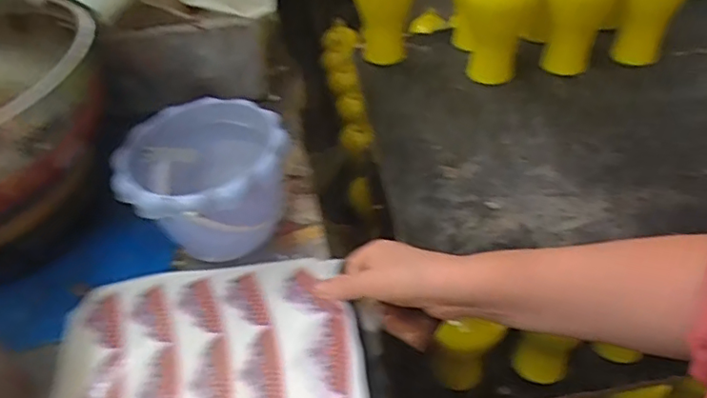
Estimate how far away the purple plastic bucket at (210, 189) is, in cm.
55.7
